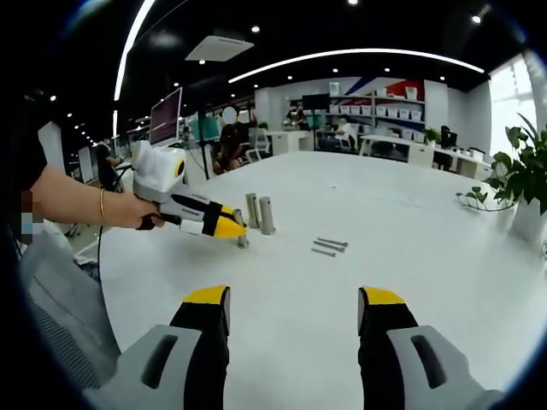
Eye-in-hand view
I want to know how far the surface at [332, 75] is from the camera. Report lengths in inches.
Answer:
That's 168.9 in.
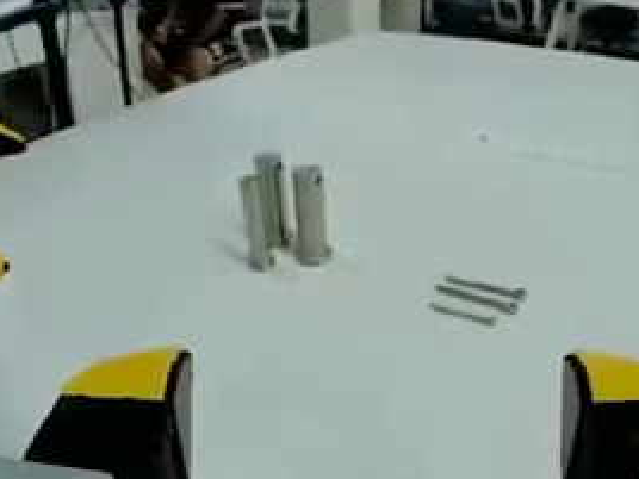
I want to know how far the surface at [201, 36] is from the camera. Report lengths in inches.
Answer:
That's 90.4 in.
